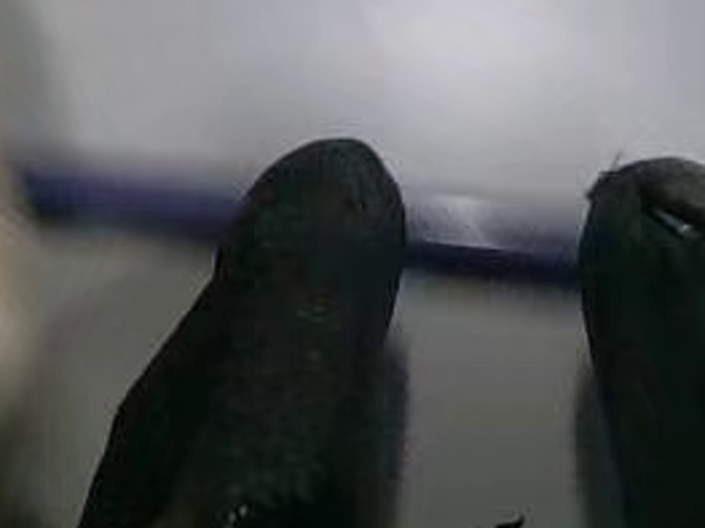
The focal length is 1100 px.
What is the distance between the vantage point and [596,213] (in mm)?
97

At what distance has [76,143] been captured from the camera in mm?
131

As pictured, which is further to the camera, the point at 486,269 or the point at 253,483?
the point at 486,269

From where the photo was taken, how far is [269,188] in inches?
3.61

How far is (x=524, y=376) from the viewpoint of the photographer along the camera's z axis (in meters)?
0.115

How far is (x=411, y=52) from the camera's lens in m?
0.137

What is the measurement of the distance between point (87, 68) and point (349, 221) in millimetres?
67

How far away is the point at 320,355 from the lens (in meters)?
0.070

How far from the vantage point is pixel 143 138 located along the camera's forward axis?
0.436 feet

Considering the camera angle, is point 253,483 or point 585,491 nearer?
point 253,483

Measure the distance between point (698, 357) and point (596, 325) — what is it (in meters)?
0.024

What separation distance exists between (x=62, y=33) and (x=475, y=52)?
0.177ft

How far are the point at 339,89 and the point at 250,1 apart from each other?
19mm

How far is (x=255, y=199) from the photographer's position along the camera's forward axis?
9.1 cm

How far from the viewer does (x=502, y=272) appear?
121mm

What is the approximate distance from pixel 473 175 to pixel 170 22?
4.6cm

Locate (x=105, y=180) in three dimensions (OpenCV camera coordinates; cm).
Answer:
(-2.9, -1.0, 12.8)

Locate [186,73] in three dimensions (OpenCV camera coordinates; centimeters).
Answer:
(-2.1, -2.4, 13.8)

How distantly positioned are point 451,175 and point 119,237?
0.127ft

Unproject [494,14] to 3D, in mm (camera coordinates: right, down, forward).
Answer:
(18, -32, 138)
